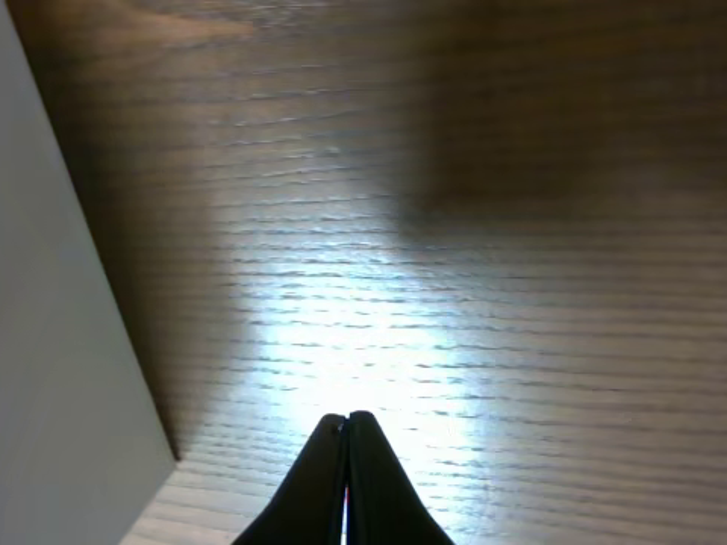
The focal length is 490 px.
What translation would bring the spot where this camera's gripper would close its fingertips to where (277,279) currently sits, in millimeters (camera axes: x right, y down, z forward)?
(-20, -33, 43)

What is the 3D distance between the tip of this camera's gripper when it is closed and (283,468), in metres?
0.076

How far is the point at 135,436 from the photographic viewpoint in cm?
15.1

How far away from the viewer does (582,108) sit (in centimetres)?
11.1

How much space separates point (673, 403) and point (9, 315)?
0.169m

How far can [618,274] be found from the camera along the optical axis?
121 millimetres

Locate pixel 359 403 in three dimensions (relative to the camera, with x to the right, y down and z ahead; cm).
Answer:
(-0.1, 3.9, 14.7)

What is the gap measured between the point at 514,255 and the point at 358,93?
0.055 m

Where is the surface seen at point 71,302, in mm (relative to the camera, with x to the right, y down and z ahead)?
(-81, 8, 132)

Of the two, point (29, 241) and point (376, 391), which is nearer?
point (29, 241)

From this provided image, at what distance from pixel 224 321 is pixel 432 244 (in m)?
0.066

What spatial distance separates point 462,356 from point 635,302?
4.5 cm

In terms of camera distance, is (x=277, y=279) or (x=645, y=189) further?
(x=277, y=279)

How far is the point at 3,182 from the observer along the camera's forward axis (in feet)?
0.378

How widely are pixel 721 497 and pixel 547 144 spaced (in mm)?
108

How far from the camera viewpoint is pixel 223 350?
15.0 cm

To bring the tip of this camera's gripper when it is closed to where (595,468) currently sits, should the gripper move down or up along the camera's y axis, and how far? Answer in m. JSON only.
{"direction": "down", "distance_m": 0.021}

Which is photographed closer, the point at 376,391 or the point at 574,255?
the point at 574,255

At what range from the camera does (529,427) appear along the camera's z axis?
140 millimetres

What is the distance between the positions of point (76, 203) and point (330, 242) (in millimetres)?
74

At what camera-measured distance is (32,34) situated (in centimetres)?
12.7

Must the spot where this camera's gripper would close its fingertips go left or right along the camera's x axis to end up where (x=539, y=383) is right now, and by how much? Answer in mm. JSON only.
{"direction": "right", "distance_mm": 51}

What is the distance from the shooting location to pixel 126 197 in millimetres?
138

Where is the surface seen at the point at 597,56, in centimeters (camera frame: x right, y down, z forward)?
(5.0, -4.7, 10.7)

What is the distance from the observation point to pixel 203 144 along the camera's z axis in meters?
0.129
